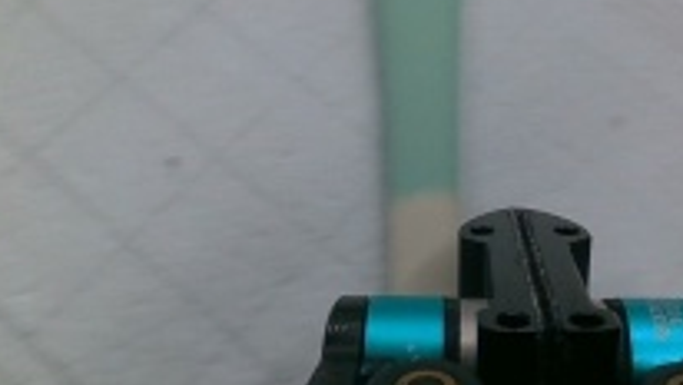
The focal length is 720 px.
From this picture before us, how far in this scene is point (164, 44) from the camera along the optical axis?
0.135 m

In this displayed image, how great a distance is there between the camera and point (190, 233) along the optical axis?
119 millimetres

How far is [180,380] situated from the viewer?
0.358ft

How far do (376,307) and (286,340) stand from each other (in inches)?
1.28

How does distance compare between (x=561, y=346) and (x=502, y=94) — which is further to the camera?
(x=502, y=94)

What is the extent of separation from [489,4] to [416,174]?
3.8 centimetres

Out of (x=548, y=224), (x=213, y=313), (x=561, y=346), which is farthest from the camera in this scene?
(x=213, y=313)

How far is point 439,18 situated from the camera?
13.4 cm

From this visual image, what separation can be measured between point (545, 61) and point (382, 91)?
0.030 metres

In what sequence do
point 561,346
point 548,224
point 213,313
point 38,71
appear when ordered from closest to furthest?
point 561,346, point 548,224, point 213,313, point 38,71

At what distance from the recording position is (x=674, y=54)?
0.418 ft

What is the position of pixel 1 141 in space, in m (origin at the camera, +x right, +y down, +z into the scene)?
(-0.055, -0.008, 0.129)

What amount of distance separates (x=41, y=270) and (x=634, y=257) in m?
0.093

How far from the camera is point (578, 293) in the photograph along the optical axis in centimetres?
7.5

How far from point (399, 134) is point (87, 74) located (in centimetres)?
5.5

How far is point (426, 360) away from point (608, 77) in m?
0.078

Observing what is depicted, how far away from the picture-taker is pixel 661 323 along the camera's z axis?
0.072 metres

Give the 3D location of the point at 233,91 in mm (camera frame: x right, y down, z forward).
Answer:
(-18, -17, 130)

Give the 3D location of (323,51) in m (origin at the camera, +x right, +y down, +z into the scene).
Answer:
(-0.003, -0.025, 0.133)

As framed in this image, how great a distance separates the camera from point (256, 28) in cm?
13.5

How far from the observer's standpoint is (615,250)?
11.2 centimetres

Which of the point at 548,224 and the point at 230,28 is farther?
the point at 230,28

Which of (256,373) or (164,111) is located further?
(164,111)
